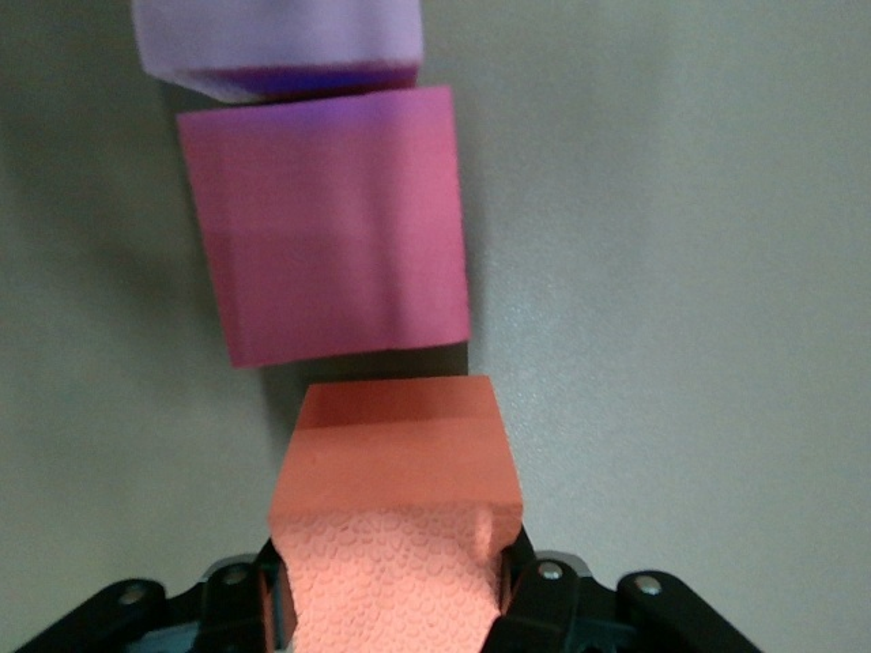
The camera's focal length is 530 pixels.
Operator: I need the width of the deep pink block located at column 328, row 197. Answer in centimeters.
Robot: 5.8
Operator: How far is the deep pink block located at column 328, row 197 from where the picture was taken, in centimeters?
Robot: 11.7
Operator: how far away is the orange block located at column 395, row 513 from the camera in this shot
Answer in centimeters.
Robot: 11.9
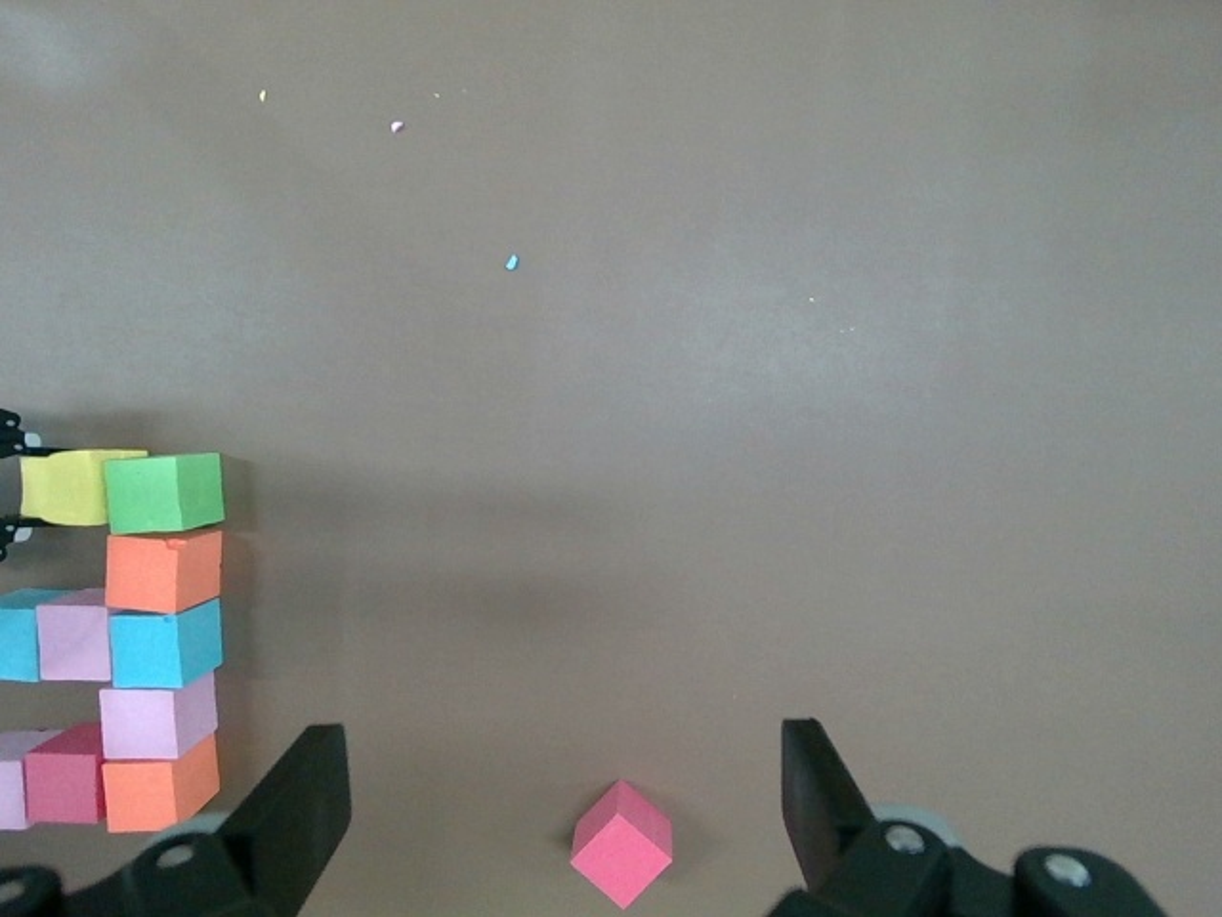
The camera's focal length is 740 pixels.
Operator: How far is the reddish-pink cube located at column 65, row 793 from where the picture was taken, in centimeters?
Robot: 61.1
Operator: how far away is the green block located at column 163, row 491 from the camera in this shot
Answer in centimeters.
Robot: 58.1
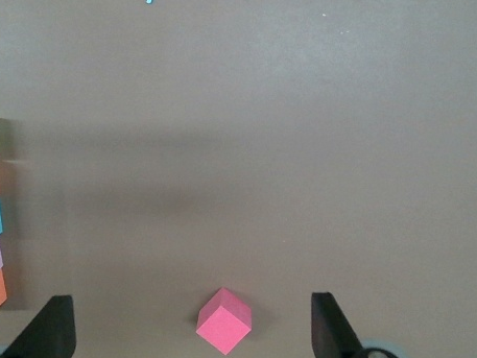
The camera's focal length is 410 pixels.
Operator: How far is the pink cube located at column 223, row 321 from where the picture was taken, in centimeters?
Robot: 59.6
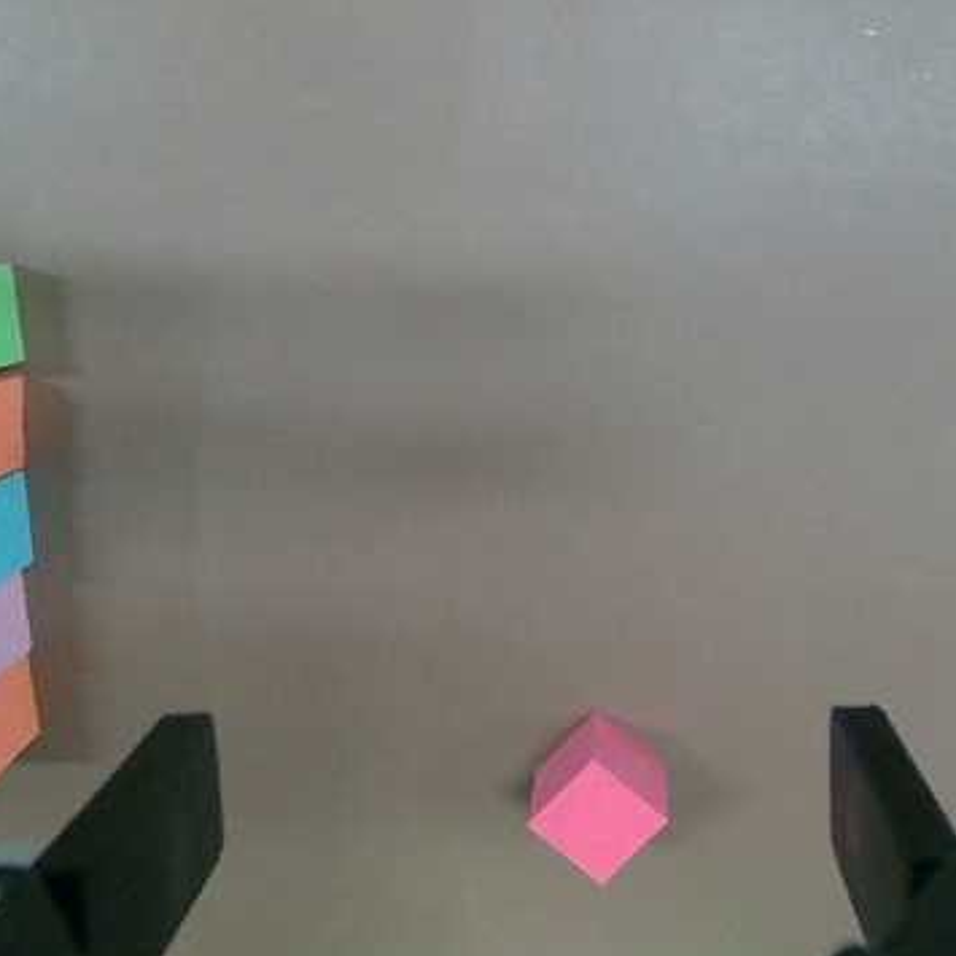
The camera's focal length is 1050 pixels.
Operator: How far is the pink cube located at column 599, row 798 from where the picture was taken, in centimeters?
Robot: 60.7
